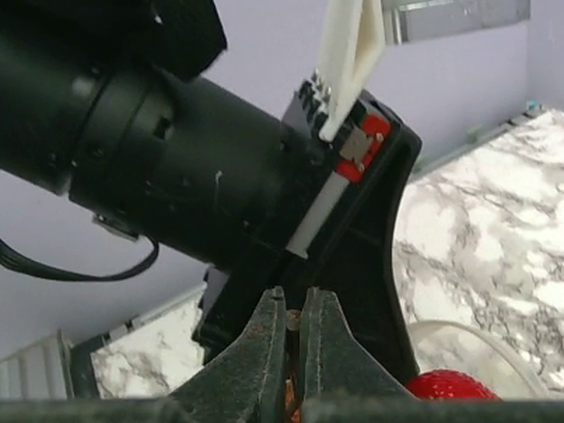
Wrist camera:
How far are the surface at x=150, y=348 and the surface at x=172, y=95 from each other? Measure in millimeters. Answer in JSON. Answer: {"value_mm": 517}
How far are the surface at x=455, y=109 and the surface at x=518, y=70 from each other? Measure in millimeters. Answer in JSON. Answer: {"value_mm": 119}
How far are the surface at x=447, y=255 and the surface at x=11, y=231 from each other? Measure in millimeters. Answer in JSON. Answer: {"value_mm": 479}
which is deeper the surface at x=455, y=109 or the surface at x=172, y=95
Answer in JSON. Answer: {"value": "surface at x=455, y=109"}
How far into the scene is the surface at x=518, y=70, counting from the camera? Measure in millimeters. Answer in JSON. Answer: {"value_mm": 798}
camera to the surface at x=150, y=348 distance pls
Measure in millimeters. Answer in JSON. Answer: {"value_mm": 633}
